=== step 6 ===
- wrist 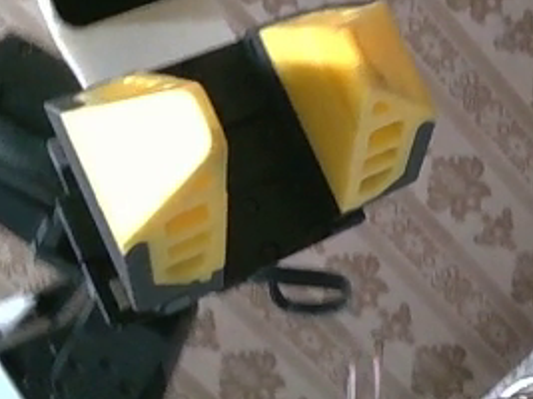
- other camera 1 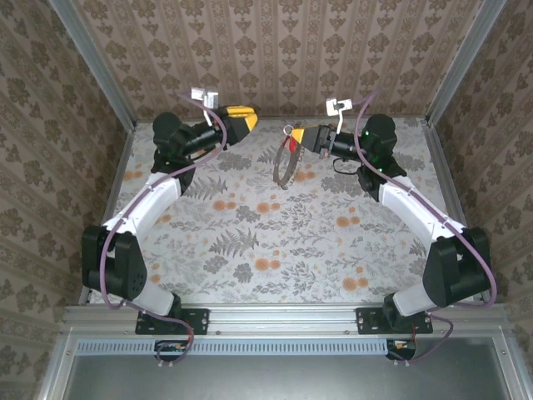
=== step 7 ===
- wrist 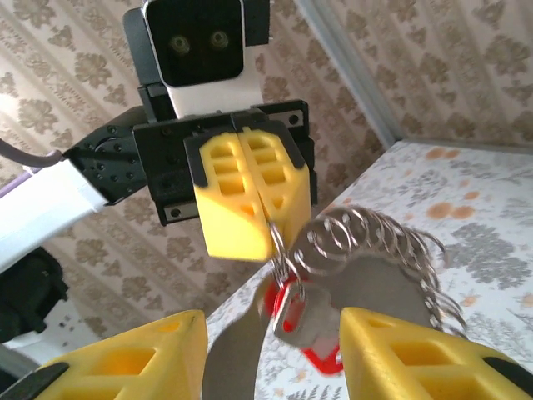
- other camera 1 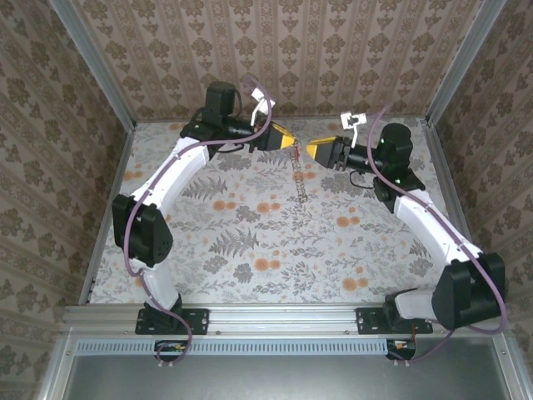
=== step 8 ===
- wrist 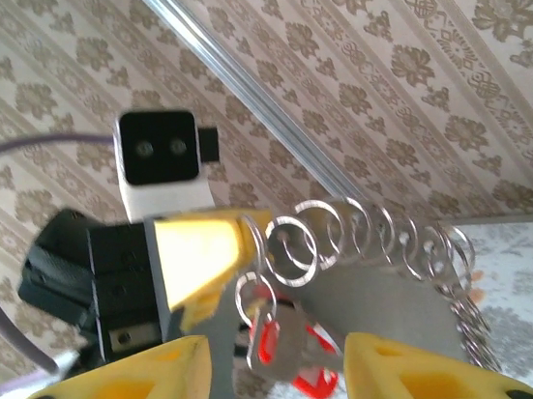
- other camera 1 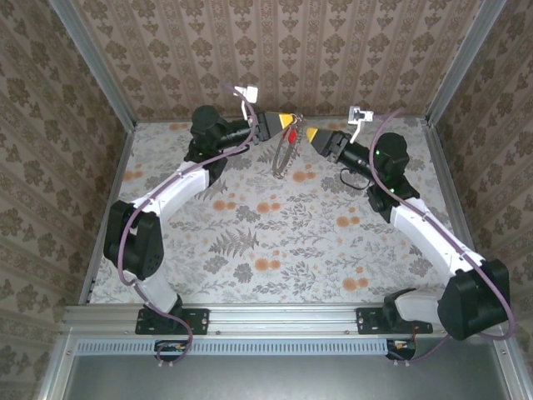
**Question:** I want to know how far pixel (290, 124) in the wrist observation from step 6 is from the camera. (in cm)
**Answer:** About 23.2 cm.

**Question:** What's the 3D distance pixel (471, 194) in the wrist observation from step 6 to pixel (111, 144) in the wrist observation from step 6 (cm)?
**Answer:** About 63.9 cm.

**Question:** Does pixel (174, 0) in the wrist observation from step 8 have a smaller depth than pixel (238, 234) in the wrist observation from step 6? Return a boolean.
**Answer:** False

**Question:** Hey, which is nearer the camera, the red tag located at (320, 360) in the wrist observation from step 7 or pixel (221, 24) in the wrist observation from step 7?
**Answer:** The red tag located at (320, 360) in the wrist observation from step 7.

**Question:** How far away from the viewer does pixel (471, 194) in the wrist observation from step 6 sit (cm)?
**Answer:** About 76.4 cm.

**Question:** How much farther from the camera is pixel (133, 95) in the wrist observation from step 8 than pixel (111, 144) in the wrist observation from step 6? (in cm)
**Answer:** 59.1 cm.

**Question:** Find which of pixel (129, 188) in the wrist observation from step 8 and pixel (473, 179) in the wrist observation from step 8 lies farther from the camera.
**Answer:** Pixel (473, 179) in the wrist observation from step 8.

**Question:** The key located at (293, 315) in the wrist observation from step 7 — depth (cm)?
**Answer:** About 12.0 cm.

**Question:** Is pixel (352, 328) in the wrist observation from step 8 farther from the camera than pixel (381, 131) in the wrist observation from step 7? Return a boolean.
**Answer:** False

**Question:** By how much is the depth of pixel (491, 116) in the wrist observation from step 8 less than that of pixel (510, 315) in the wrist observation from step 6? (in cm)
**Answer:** 27.9 cm.

